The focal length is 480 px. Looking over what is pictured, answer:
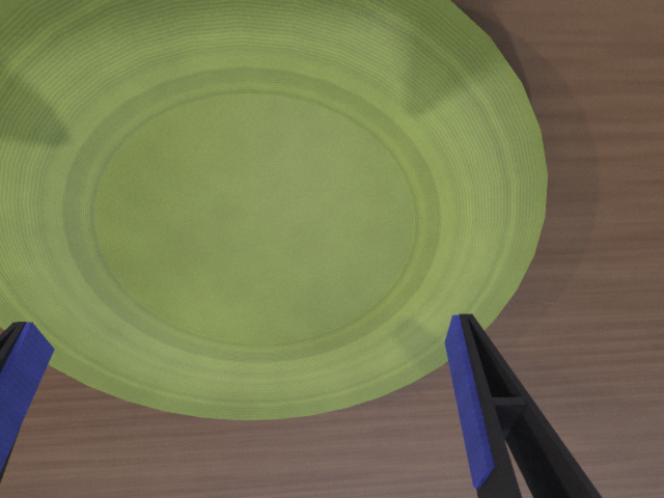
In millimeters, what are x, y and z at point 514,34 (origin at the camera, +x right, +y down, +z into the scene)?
(54, -63, 141)

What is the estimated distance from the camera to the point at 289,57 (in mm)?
130

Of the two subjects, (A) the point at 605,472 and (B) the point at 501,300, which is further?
(A) the point at 605,472

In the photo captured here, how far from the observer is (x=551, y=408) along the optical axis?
0.280 meters

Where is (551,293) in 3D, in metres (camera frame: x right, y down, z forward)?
(0.099, 0.020, 0.215)

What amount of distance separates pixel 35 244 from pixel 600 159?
0.650ft

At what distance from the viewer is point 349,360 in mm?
217

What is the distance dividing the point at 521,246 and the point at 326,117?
3.35 inches

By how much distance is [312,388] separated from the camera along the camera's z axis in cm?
22.4

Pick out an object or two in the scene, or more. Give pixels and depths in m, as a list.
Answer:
- plate [258,195]: 0.164 m

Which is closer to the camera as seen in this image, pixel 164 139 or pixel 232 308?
pixel 164 139

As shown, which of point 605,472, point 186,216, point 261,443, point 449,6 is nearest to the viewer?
point 449,6

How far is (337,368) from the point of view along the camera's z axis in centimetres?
21.9

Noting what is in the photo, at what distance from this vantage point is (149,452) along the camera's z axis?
0.895 ft

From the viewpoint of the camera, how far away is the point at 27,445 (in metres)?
0.257

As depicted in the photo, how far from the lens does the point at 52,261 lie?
16.7 cm

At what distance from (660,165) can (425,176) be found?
90 millimetres

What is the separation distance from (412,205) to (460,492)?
0.871ft
